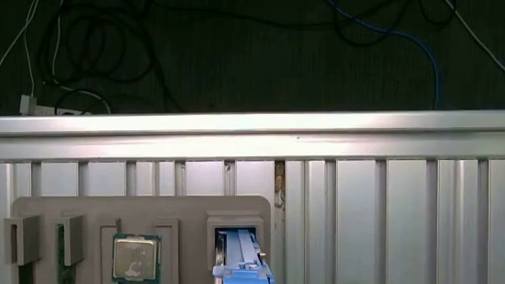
Input: With only the camera's flash lighting them and equally reflective surfaces, which should I tell someone will look dimmer, the disk or the processor chip @ (136,259)?
Output: the processor chip
Input: Suppose the image is mirrored so that its top and bottom trade places. Is the processor chip @ (136,259) then on the right or left side?
Output: left
Input: Reading the objects left to right like words in a sentence, does the processor chip @ (136,259) come before or after the disk?
Output: before
Input: Would the processor chip @ (136,259) need a longer hook than the disk to pull it in to the camera?
Output: yes
